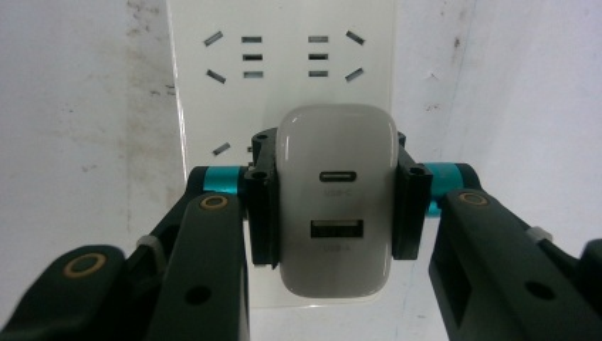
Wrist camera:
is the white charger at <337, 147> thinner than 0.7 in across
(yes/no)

no

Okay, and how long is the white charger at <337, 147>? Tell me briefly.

2.3 in end to end.

